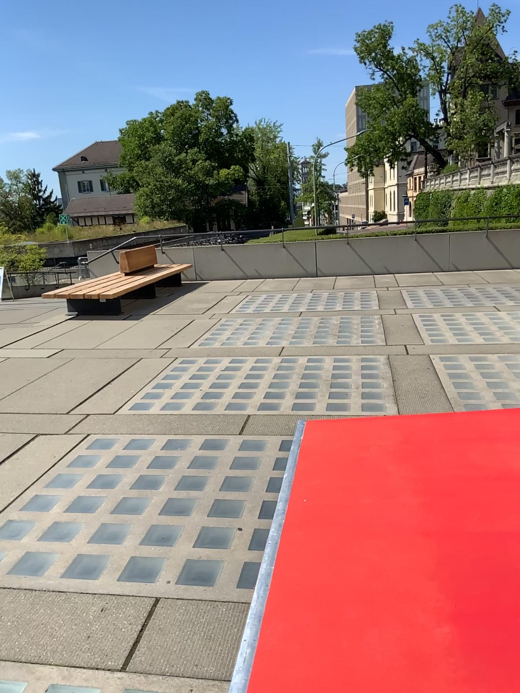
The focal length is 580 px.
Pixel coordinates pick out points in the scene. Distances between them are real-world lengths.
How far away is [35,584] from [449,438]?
237 centimetres

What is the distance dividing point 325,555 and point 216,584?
0.48 metres

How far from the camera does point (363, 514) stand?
2.76m

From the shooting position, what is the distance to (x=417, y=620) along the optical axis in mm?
2045

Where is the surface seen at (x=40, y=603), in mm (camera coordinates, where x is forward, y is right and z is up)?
(2348, -890, -1080)

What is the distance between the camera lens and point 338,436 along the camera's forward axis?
3787 mm

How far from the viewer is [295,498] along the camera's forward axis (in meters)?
3.03

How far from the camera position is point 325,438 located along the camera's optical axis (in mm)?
3768

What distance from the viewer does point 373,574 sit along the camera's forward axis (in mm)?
2318

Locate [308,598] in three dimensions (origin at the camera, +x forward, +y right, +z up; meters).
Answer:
(2.23, 0.19, -1.00)

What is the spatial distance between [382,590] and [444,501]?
726 millimetres

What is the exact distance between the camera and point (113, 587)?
7.84 feet

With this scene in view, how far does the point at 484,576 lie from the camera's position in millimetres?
2225

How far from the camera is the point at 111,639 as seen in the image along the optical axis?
7.19ft

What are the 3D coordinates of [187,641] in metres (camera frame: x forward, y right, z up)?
(2.13, -0.27, -1.12)
